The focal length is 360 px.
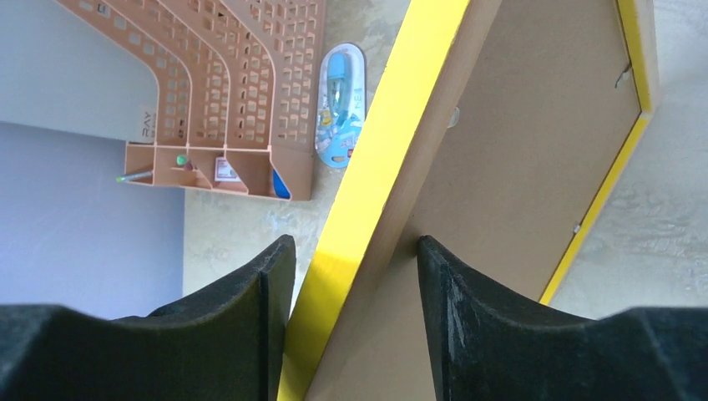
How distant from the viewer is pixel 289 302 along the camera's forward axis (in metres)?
0.128

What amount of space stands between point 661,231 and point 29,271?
0.770 m

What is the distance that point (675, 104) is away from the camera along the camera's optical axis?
12.75 inches

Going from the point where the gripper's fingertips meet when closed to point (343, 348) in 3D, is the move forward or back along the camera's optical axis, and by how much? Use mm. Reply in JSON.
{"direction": "back", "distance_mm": 25}

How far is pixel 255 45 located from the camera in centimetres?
51.1

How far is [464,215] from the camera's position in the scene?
0.534 feet

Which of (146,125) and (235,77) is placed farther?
(146,125)

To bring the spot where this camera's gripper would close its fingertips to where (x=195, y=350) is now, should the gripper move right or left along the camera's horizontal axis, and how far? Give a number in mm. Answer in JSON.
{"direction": "left", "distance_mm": 25}

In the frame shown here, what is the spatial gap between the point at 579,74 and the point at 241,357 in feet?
0.708

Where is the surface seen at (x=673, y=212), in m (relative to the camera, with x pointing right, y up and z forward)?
(0.279, -0.005, 0.320)

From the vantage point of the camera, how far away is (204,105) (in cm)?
53.8

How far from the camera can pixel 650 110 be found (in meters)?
0.317

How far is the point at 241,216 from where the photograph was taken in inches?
23.41

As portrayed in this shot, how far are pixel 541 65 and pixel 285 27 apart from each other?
1.214ft

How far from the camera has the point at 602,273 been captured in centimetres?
34.7

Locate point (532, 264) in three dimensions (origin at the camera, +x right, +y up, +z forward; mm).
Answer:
(128, -43, 270)

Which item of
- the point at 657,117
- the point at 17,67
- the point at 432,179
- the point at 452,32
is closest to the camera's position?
the point at 452,32

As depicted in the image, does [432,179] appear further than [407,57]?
Yes

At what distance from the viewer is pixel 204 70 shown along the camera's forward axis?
0.537 m

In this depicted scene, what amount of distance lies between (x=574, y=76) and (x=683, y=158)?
0.211 m

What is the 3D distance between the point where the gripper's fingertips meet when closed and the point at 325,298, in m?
0.036

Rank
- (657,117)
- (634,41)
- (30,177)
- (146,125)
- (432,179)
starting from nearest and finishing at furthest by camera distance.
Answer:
(432,179) → (634,41) → (657,117) → (30,177) → (146,125)

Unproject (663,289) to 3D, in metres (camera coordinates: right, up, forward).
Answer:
(0.274, -0.075, 0.325)

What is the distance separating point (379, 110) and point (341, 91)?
0.389 m

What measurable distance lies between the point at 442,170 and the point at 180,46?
0.506 metres

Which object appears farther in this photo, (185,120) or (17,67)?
(185,120)

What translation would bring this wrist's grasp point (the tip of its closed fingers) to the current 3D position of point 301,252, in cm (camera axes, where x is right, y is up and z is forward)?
(-8.5, -5.2, 38.5)
